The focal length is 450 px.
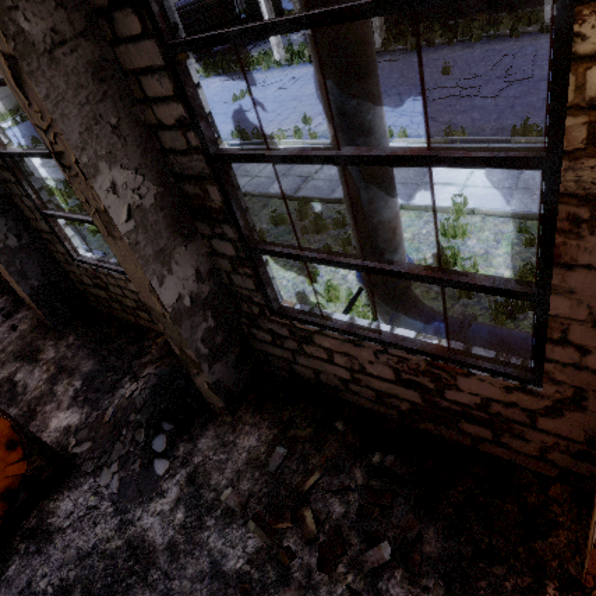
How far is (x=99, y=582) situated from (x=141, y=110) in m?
4.99

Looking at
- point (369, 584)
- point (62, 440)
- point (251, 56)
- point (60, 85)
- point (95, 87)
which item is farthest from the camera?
point (251, 56)

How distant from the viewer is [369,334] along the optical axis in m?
4.67

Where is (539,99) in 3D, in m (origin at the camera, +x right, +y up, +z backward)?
(6.50, 5.38, -11.74)

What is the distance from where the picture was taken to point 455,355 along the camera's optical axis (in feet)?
13.8

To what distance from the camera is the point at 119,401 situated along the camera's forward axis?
694 centimetres

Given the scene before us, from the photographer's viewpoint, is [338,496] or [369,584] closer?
[369,584]

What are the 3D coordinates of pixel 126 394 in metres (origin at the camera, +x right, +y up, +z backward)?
(-2.51, -1.37, -6.61)

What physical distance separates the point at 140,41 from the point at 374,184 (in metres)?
2.54

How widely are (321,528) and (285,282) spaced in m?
4.78

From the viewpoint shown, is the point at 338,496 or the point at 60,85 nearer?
the point at 60,85

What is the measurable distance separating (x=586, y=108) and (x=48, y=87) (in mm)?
3720

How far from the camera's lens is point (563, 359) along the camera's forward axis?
3.47 metres

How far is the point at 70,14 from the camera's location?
11.2 ft

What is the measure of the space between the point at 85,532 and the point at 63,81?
5028 mm

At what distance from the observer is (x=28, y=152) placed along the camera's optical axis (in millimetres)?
5988

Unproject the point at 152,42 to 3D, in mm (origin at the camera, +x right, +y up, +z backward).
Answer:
(-1175, 2072, -3429)

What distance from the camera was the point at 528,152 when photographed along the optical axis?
260cm

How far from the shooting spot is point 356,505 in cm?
492

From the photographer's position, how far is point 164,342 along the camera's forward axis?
25.4ft

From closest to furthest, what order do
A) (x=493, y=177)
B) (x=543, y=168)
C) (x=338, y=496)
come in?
(x=543, y=168) < (x=338, y=496) < (x=493, y=177)

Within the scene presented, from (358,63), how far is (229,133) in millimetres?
13690
